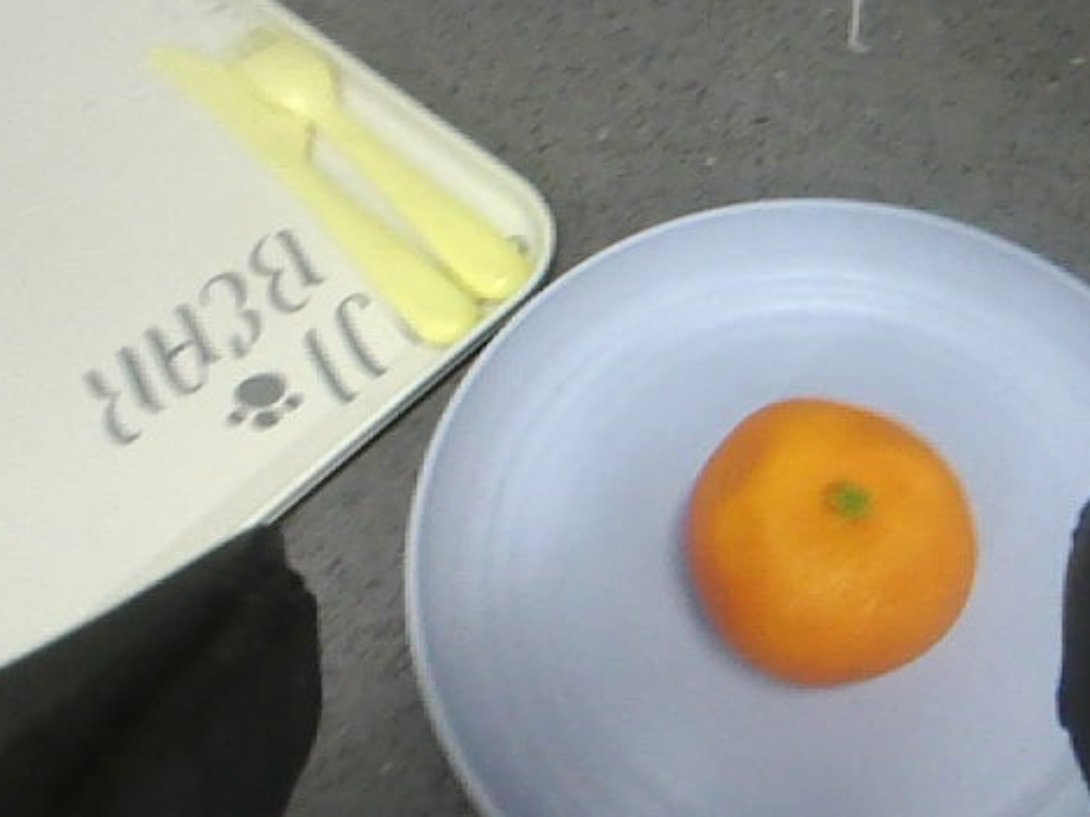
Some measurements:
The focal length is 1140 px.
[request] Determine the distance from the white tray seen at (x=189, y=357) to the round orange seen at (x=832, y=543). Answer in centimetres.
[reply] Around 21.1 cm
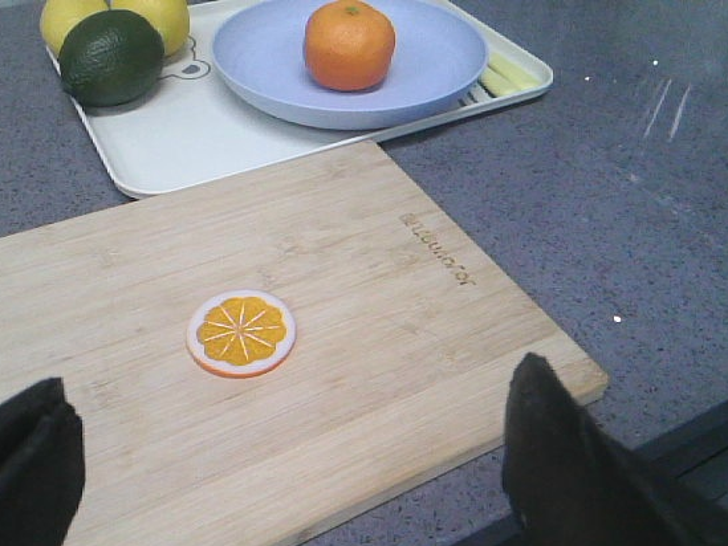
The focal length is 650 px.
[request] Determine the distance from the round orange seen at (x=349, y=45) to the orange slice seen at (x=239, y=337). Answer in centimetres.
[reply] Around 26.4 cm
